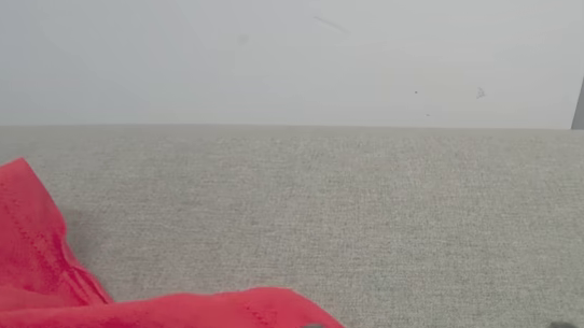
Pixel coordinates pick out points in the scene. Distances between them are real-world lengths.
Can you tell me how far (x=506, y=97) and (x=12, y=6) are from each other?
469mm

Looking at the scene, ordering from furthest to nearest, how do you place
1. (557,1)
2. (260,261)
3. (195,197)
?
(557,1)
(195,197)
(260,261)

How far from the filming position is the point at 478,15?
0.512 meters

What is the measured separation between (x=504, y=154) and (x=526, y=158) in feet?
0.048

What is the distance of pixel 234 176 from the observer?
33.3cm

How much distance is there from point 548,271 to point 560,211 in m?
0.055

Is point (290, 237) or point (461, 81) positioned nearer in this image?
point (290, 237)

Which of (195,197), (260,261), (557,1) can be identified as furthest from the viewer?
(557,1)

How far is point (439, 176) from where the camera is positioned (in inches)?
12.48

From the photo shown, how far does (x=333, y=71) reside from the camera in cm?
55.6

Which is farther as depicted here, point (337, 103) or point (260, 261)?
point (337, 103)

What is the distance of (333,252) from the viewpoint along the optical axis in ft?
0.857

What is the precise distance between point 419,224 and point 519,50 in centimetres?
33.3

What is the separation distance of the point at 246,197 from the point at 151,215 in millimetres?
49

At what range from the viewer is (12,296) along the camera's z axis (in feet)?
0.698

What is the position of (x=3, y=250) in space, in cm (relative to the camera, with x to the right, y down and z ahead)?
(-11.5, 3.6, 24.3)

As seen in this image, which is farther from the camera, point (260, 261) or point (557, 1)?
point (557, 1)

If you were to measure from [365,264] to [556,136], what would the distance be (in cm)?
20.3

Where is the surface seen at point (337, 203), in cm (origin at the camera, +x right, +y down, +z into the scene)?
(2.5, 2.2, 29.8)

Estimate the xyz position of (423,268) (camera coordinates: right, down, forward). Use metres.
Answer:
(0.062, 0.049, 0.246)

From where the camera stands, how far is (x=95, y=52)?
0.567 metres

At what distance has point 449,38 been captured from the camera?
1.730 ft

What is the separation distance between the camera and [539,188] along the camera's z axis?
29.9 centimetres
